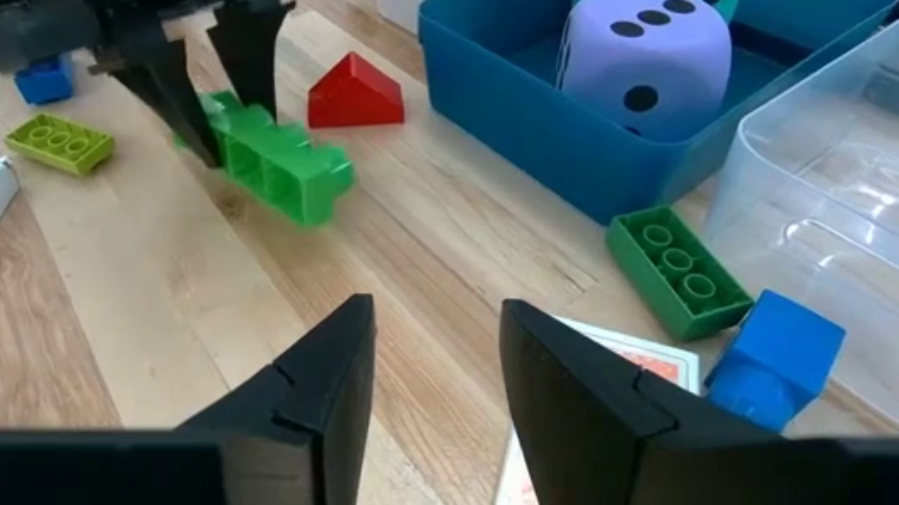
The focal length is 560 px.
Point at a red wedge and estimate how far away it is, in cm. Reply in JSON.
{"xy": [353, 92], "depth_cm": 35.7}
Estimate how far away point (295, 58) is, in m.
0.437
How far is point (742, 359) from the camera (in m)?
0.214
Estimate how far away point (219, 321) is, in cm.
26.8
